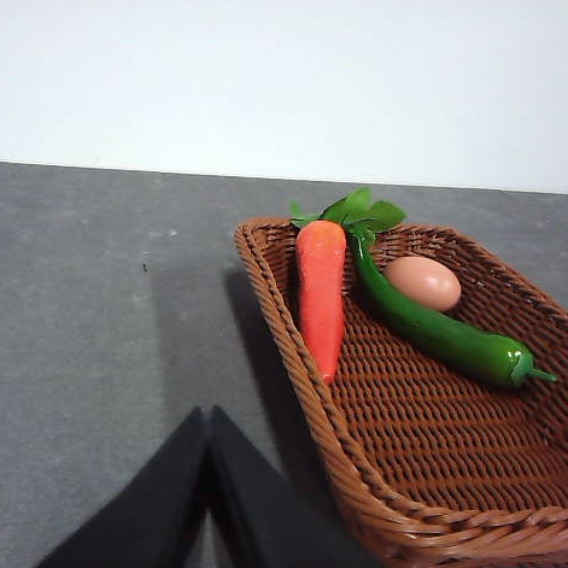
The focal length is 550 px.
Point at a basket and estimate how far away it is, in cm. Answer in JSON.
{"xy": [296, 363], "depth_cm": 27.4}
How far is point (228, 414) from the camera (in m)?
0.33
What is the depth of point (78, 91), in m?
0.66
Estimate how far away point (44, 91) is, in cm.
65.4
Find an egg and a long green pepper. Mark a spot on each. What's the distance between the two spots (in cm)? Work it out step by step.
Egg: at (425, 281), depth ~ 41.2 cm
Long green pepper: at (434, 332), depth ~ 37.1 cm
Offset across the image ~ 3.6 cm
Depth offset = 41.2 - 37.1 = 4.1 cm
Distance = sqrt(offset across the image**2 + depth offset**2) = sqrt(3.6**2 + 4.1**2) = 5.5 cm
